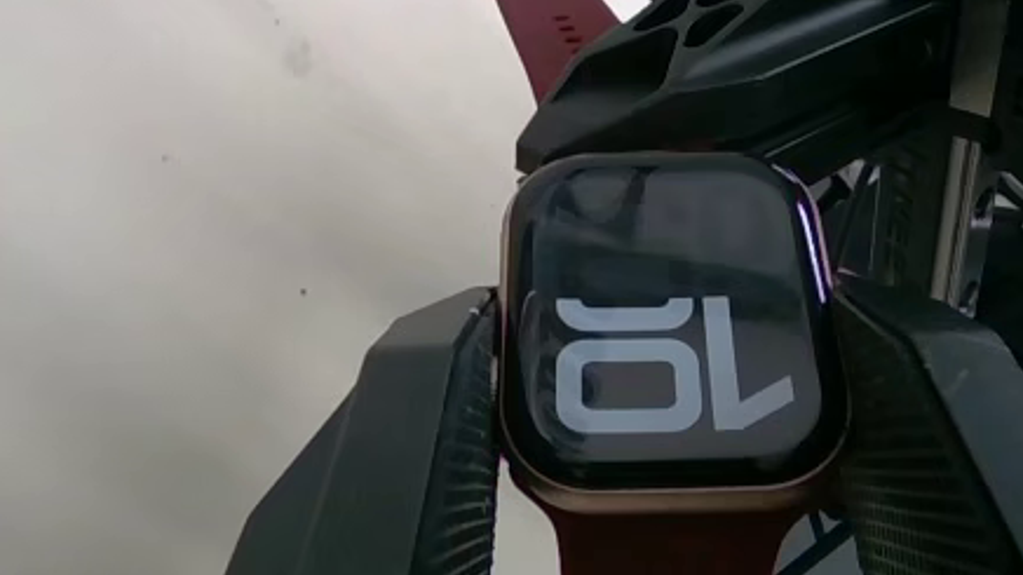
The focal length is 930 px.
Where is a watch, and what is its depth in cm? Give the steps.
Location: (674, 409)
Edges: (512, 469), (831, 469)
Apparent size = 831 − 512 = 319 px
True size ≈ 2.9 cm
Distance from the camera = focal length × true size ÷ apparent size = 930 × 2.9 ÷ 319 = 8.5 cm
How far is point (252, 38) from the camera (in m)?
0.268
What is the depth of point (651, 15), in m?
0.123
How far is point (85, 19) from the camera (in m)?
0.219
